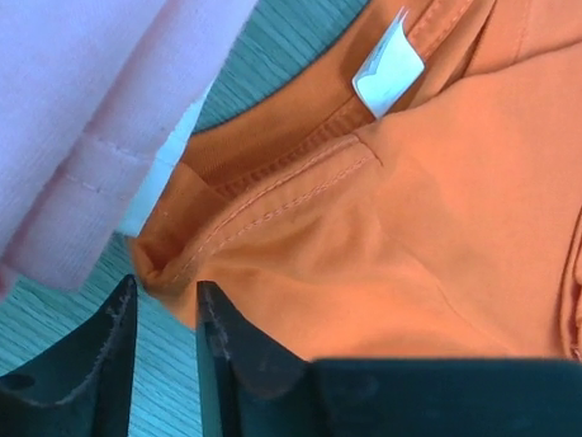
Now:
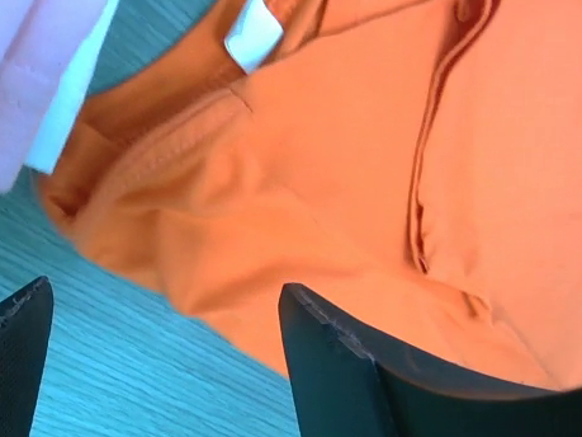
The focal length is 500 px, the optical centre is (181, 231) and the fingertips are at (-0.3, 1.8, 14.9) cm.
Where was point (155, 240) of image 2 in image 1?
[252, 303]
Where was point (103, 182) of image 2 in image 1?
[200, 233]
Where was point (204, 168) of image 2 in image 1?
[319, 227]
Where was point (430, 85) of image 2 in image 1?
out of view
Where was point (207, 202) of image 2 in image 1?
[317, 266]
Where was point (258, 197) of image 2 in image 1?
[377, 264]
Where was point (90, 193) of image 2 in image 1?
[184, 245]
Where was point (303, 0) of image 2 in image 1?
[454, 32]
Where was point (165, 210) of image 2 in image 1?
[267, 271]
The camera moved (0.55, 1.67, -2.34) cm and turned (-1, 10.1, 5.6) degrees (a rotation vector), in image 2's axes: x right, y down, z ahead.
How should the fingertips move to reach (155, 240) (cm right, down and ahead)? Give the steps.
Same point in image 1: (252, 303)
Lens distortion: small
Corrected for the turn = (252, 303) rotated by (1, -10.1, -5.6) degrees = (170, 291)
Shift in y = 291 − 240 = 51 px
Pixels from centre = 291 − 231 = 60 px
Depth = (focal length × move down − pixels from centre × move ahead) ÷ shift = (500 × 1.67 − 60 × (-2.34)) ÷ 51 = (835 − (-140.4)) ÷ 51 = 975.4 ÷ 51 = 19.1 cm
Right of the camera = (x − centre x) × depth ÷ focal length = (155 − 181) × 19.1 ÷ 500 = -1.0 cm
Down from the camera = (y − centre y) × depth ÷ focal length = (240 − 231) × 19.1 ÷ 500 = 0.3 cm
Offset = (right, down, depth) − fingertips = (-1.0, 0.3, 19.1) − (-0.3, 1.8, 14.9) = (-0.7, -1.5, 4.2) cm
Between the fingers? no
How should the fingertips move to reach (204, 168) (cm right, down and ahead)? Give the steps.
Same point in image 1: (319, 227)
Lens distortion: small
Corrected for the turn = (319, 227) rotated by (1, -10.1, -5.6) degrees = (226, 210)
Shift in y = 210 − 168 = 42 px
Pixels from centre = 210 − 231 = -21 px
Depth = (focal length × move down − pixels from centre × move ahead) ÷ shift = (500 × 1.67 − (-21) × (-2.34)) ÷ 42 = (835 − 49.14) ÷ 42 = 785.86 ÷ 42 = 18.7 cm
Right of the camera = (x − centre x) × depth ÷ focal length = (204 − 181) × 18.7 ÷ 500 = 0.9 cm
Down from the camera = (y − centre y) × depth ÷ focal length = (168 − 231) × 18.7 ÷ 500 = -2.4 cm
Offset = (right, down, depth) − fingertips = (0.9, -2.4, 18.7) − (-0.3, 1.8, 14.9) = (1.2, -4.2, 3.8) cm
Between the fingers? no
